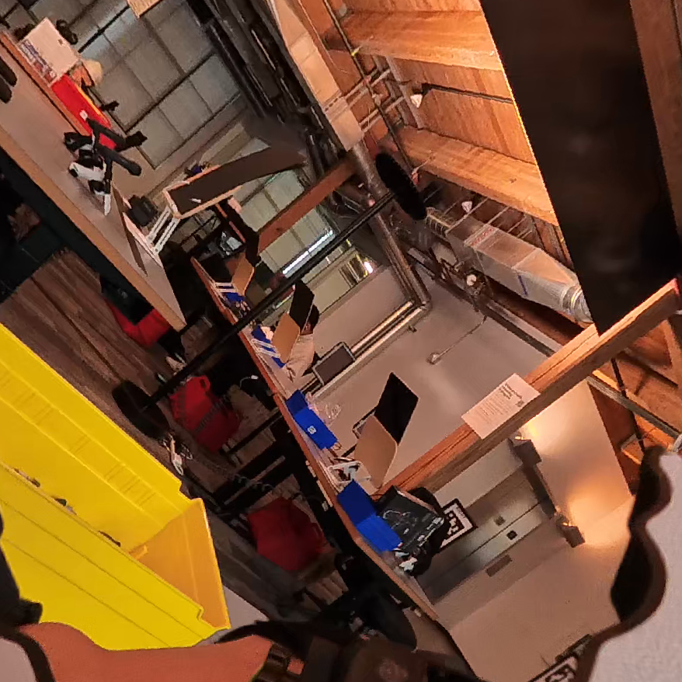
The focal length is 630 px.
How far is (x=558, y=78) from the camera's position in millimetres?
3180

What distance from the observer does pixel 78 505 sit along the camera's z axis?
25.13 inches

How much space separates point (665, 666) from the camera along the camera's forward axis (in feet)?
0.227

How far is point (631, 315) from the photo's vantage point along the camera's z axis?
3880mm
